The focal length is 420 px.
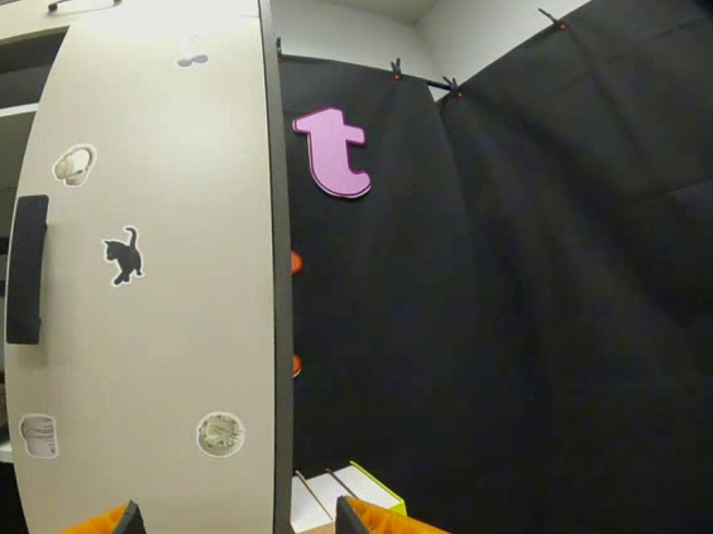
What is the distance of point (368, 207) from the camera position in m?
1.108

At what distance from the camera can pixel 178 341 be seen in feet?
1.023

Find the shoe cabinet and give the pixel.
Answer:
[91,15]

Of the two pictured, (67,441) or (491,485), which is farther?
(491,485)

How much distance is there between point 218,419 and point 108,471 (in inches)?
4.60

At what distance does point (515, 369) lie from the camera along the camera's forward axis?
3.271 feet

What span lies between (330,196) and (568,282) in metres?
0.669

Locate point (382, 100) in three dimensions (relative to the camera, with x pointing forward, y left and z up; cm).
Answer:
(125.3, -12.4, 62.8)

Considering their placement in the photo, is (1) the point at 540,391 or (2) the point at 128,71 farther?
(1) the point at 540,391

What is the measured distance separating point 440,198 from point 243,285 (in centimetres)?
97.1

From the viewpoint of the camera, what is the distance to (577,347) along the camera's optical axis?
0.859 meters

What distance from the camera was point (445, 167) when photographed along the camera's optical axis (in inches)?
49.42

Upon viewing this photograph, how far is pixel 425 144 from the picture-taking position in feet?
4.096

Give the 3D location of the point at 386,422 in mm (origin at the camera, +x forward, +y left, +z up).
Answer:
(978, -97, -445)

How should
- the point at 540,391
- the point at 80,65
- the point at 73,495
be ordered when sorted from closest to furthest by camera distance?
the point at 73,495
the point at 80,65
the point at 540,391

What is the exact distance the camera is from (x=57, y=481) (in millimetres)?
234

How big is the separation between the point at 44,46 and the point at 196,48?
0.998 feet

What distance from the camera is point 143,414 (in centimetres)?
28.4
